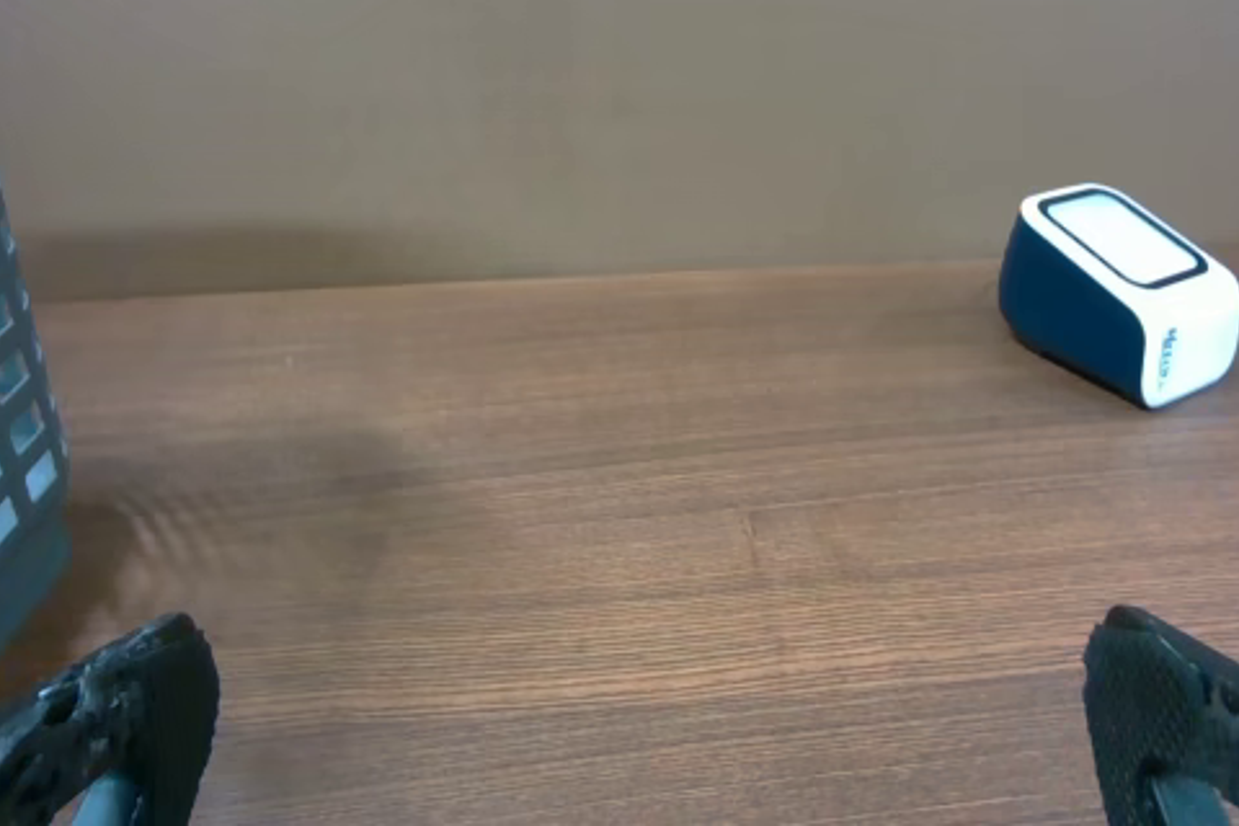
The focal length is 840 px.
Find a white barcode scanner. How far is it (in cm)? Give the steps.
Pixel: (1118, 295)
Edge pixels: (1011, 239), (1234, 350)
Span in the image = sqrt((1234 - 1011)^2 + (350 - 239)^2) = 249 px
True span ≈ 13.7 cm
Depth = focal length * true span / span in the image = 840 * 13.7 / 249 = 46.2 cm
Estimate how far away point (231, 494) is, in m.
0.410
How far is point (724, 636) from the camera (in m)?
0.327
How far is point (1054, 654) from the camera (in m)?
0.316
